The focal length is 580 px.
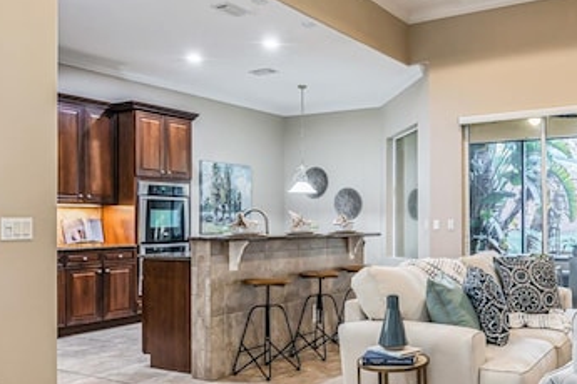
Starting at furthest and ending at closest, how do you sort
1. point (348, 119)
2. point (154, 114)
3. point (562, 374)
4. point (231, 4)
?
point (348, 119) → point (154, 114) → point (231, 4) → point (562, 374)

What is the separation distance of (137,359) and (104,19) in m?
3.19

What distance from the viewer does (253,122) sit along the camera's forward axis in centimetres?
966

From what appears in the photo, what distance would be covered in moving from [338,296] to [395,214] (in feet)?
10.3

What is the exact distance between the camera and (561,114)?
19.3ft

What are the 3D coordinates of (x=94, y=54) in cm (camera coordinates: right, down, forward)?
(-213, -154, 706)

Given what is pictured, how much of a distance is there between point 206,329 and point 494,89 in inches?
160

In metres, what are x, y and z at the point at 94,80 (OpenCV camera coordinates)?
(-2.29, -1.33, 7.55)

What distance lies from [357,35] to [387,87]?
223 centimetres

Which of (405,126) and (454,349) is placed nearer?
(454,349)

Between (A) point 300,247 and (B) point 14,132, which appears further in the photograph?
(A) point 300,247

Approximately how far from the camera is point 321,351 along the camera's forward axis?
5.39 meters

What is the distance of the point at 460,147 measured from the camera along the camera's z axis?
660 cm

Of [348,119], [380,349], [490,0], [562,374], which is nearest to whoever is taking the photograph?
[562,374]

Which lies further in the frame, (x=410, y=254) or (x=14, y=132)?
(x=410, y=254)

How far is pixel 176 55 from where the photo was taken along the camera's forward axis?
7.06 metres

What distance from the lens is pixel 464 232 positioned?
653cm

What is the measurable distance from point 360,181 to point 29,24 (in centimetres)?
644

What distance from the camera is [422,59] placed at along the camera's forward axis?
6.90 metres

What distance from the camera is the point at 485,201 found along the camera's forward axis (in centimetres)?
649

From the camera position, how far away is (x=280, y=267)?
5.33 metres

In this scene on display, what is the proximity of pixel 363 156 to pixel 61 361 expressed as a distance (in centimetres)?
545

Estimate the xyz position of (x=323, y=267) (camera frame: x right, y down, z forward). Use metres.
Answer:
(0.37, 0.77, 5.87)
